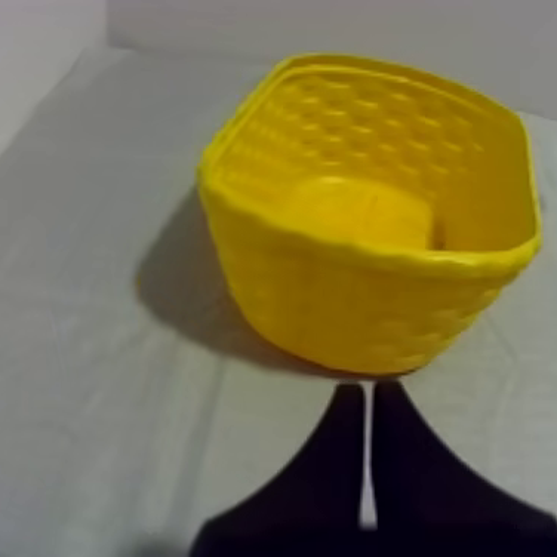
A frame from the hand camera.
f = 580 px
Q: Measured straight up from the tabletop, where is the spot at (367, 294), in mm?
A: 88
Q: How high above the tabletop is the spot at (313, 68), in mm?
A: 105
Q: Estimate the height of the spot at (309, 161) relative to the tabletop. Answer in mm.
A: 26
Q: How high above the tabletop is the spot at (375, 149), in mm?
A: 38
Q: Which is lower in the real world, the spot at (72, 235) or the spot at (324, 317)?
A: spot at (72, 235)
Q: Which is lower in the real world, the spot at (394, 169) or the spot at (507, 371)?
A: spot at (507, 371)
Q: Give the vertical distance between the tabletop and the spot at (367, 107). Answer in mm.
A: 75
